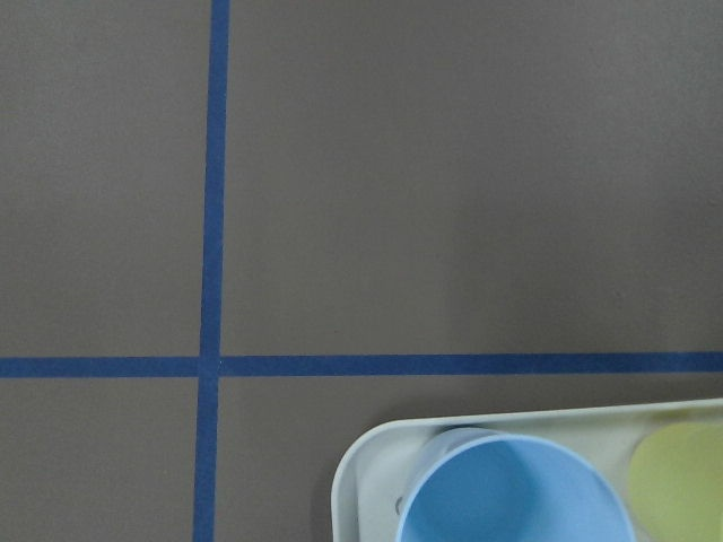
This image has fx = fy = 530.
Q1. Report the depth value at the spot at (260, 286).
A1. The depth is 26.3 centimetres.

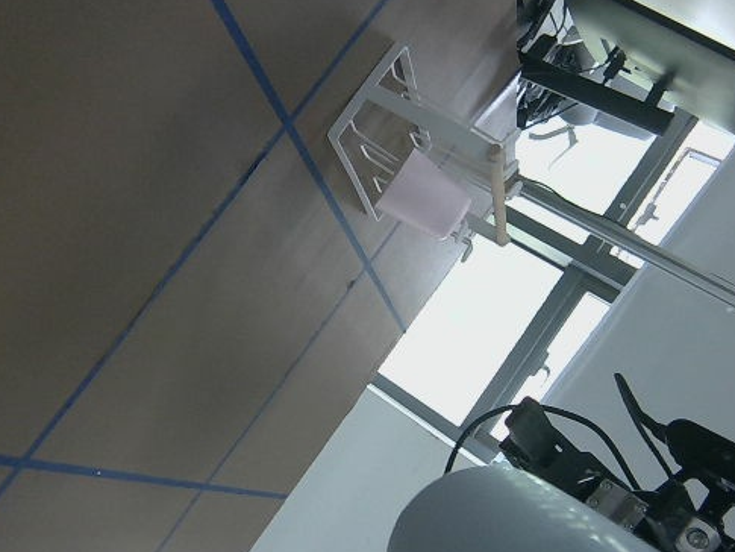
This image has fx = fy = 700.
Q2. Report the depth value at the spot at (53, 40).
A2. The depth is 43.0 centimetres.

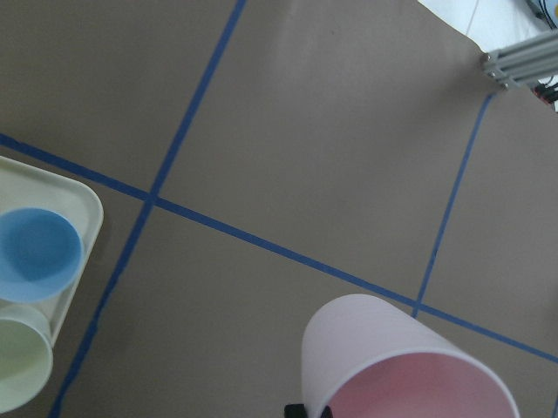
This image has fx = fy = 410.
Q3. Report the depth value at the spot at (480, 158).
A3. The depth is 62.9 centimetres.

